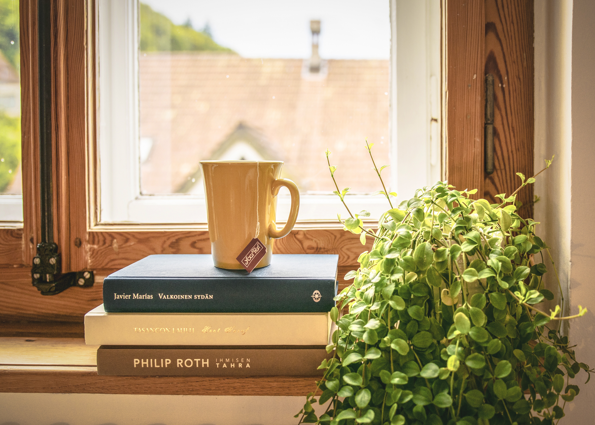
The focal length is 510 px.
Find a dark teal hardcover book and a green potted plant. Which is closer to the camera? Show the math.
Dark teal hardcover book: at (223, 284), depth ≈ 45.4 cm
Green potted plant: at (446, 318), depth ≈ 39.2 cm
Compare the depths: 39.2 < 45.4
Closer: green potted plant
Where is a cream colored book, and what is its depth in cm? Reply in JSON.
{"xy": [206, 327], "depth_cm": 45.1}
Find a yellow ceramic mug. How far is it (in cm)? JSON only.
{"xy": [244, 207], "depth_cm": 47.4}
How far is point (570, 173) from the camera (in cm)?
46.0
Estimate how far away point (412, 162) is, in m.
0.62
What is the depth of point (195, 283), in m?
0.45
